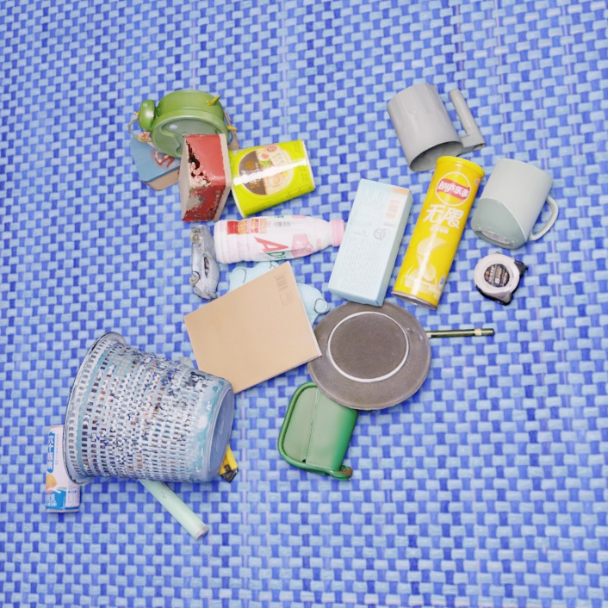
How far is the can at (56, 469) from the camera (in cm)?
125.9
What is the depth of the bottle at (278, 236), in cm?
120.7
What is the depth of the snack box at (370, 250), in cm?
114.6
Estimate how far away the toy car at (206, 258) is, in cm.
124.9
